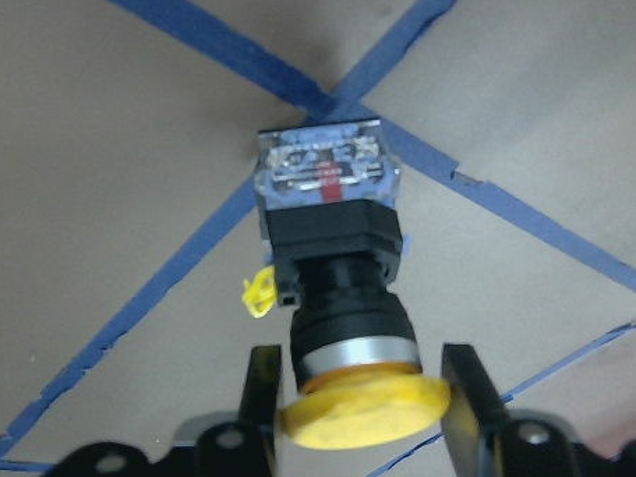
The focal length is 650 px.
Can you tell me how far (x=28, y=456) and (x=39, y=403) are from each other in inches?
1.98

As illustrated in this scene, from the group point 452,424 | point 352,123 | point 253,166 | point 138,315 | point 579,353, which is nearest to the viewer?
point 452,424

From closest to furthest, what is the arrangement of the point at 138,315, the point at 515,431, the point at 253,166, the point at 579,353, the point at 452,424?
the point at 515,431 → the point at 452,424 → the point at 253,166 → the point at 138,315 → the point at 579,353

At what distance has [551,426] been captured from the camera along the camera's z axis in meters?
0.11

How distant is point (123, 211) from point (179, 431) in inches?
5.75

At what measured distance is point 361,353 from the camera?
13.7 centimetres

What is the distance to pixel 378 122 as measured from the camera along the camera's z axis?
17.0 cm

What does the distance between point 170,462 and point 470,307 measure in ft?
0.66

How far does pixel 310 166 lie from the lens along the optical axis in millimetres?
158

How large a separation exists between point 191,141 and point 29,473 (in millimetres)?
219

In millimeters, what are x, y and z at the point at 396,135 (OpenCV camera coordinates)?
(24, -31, 196)

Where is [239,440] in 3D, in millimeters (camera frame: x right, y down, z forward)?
(-13, 33, 109)

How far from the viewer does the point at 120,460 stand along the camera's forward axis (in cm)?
10.4

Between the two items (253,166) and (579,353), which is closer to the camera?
(253,166)

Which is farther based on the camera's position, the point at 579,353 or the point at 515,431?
the point at 579,353

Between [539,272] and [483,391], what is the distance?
0.544 feet

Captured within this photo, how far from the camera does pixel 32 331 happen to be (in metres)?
0.23

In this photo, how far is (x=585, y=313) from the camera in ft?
1.05

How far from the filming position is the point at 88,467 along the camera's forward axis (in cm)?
10.2

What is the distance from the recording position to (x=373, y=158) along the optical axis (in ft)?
0.52

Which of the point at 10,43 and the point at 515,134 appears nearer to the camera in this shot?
the point at 10,43

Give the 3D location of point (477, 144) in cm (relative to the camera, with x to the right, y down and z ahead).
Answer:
(5.1, -3.0, 20.7)

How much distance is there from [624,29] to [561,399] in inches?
11.18
